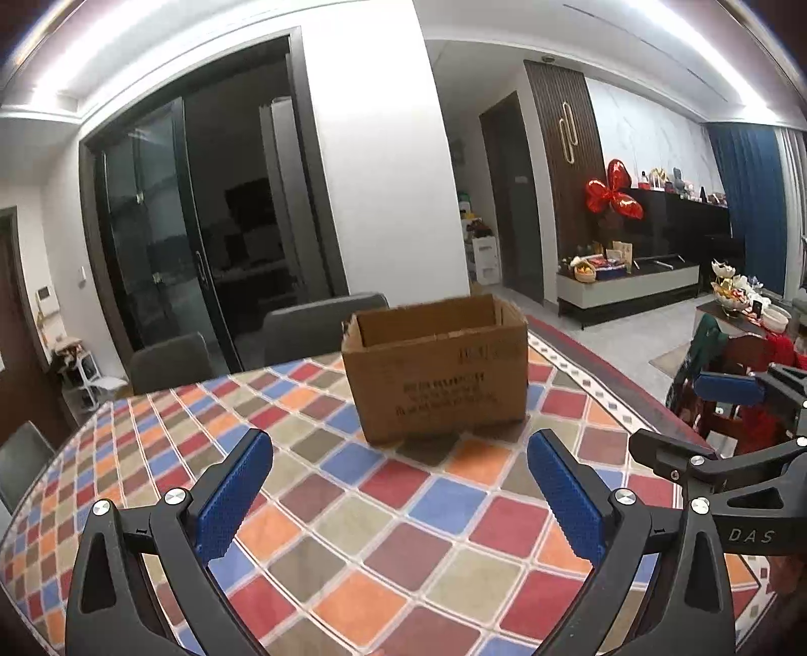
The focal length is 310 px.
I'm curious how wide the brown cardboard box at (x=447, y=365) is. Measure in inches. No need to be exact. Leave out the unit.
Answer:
9
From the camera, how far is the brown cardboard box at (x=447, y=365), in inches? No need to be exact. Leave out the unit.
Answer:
15
